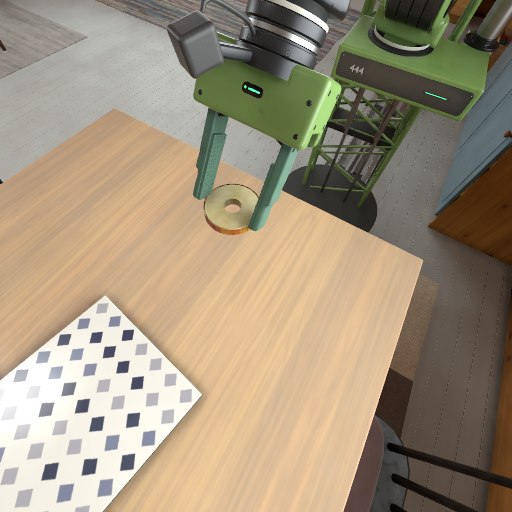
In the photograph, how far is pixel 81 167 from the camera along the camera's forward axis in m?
0.684

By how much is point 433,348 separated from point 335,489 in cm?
114.1

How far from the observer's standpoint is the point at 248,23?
186 millimetres

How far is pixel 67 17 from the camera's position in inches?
100.17

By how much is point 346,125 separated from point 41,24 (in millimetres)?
3072

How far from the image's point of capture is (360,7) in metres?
3.129

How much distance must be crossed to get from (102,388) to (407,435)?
1210mm

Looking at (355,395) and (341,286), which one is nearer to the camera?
(355,395)

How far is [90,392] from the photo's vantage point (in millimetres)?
441

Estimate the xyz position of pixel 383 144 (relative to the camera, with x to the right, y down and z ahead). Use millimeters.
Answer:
(488, -426, 1049)

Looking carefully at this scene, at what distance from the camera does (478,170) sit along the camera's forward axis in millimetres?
1304

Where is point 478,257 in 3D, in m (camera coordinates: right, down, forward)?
(1.271, 0.009, 1.568)

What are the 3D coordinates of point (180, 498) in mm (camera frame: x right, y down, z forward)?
(-109, 350, 396)

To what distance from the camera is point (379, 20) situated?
27.81 inches

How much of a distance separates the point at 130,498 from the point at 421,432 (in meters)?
1.190

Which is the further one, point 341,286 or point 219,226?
point 341,286

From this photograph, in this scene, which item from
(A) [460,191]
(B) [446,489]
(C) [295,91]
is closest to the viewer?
(C) [295,91]

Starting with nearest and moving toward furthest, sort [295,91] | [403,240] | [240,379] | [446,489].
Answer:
1. [295,91]
2. [240,379]
3. [446,489]
4. [403,240]

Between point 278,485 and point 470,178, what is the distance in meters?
1.561

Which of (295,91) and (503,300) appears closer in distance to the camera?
(295,91)

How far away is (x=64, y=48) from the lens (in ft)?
7.523

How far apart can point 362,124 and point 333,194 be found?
0.358m

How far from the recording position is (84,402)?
43.4 centimetres
